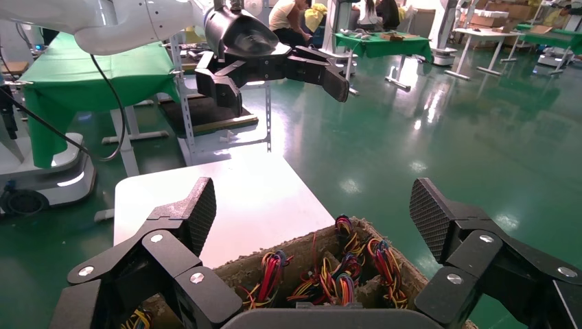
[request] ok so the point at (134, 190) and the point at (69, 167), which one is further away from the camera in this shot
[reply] The point at (69, 167).
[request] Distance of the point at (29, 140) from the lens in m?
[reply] Approx. 1.81 meters.
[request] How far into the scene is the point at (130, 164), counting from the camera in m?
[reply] Approx. 1.75 meters.
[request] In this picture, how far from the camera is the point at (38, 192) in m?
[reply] Approx. 1.80 meters.
